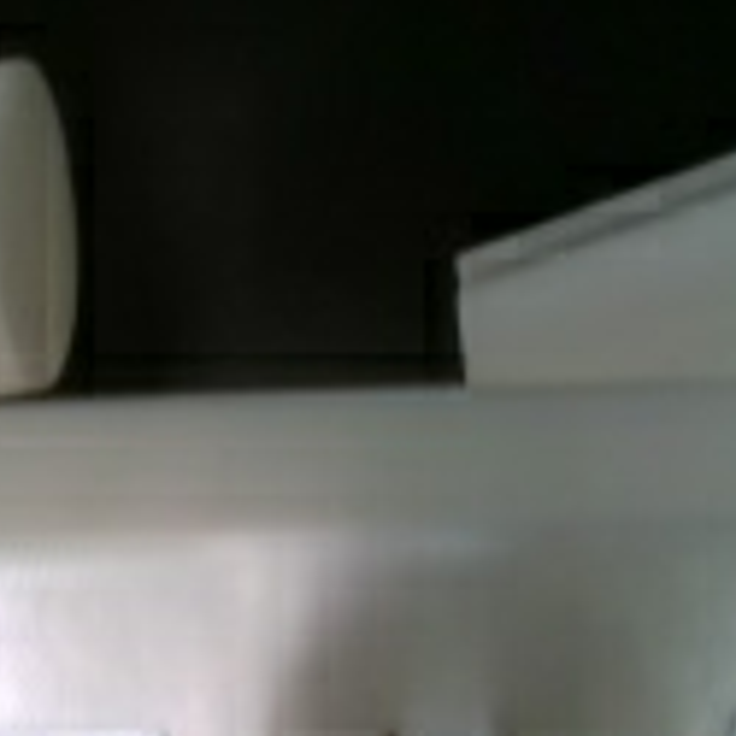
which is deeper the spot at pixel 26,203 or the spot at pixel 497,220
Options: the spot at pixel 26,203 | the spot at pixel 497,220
the spot at pixel 497,220
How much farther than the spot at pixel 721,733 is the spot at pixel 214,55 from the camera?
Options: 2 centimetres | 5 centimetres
5 centimetres
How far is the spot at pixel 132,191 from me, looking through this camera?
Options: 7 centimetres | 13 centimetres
13 centimetres
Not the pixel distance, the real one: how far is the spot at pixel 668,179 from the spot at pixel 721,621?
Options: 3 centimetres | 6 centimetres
6 centimetres
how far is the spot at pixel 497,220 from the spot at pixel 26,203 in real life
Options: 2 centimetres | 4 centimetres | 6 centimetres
6 centimetres
